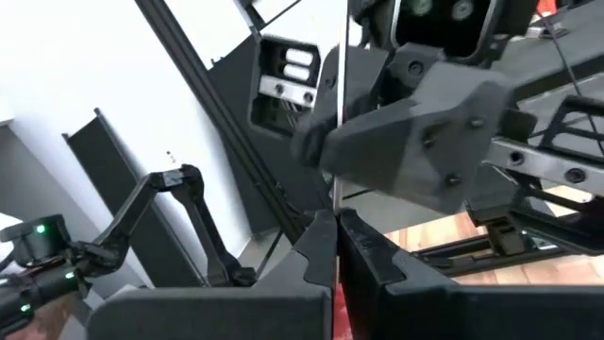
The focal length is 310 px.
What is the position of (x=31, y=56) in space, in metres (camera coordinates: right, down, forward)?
(-1.921, -0.795, 2.095)

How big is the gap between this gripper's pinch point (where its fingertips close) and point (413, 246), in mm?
654

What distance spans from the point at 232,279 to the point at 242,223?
235.3cm

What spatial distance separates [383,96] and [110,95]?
268.5 cm

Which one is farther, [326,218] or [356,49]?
[356,49]

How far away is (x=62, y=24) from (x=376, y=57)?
2819mm

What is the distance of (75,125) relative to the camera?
2234 millimetres

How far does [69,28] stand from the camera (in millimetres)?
2132

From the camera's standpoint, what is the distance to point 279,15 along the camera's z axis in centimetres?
274.6

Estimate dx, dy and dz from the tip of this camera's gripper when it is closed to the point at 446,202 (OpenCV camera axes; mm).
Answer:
(48, -5, 18)

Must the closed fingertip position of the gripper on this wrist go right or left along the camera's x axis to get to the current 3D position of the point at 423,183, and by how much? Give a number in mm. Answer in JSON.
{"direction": "right", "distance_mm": 34}

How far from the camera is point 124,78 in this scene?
2310 millimetres

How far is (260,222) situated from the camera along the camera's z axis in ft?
10.025

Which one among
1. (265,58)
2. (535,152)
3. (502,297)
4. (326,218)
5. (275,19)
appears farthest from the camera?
(275,19)

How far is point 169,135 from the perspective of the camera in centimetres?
251.6

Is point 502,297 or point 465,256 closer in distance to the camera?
point 502,297

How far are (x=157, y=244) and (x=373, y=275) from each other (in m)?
2.687

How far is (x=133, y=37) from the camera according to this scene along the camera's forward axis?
7.527ft

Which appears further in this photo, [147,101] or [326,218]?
[147,101]

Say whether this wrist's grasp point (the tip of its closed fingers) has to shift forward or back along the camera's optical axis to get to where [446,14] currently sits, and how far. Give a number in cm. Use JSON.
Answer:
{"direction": "forward", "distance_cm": 3.8}

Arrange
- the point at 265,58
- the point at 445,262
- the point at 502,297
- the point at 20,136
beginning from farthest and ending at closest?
the point at 20,136 → the point at 445,262 → the point at 265,58 → the point at 502,297

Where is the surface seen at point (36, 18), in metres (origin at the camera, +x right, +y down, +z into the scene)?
(-1.858, -1.040, 2.064)

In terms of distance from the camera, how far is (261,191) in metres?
0.582

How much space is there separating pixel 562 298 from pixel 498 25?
14.7 centimetres

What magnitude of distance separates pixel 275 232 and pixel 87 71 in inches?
82.09

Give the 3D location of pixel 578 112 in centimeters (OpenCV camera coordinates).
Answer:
(11.4, -2.4, 12.7)

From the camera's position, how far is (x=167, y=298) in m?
0.034
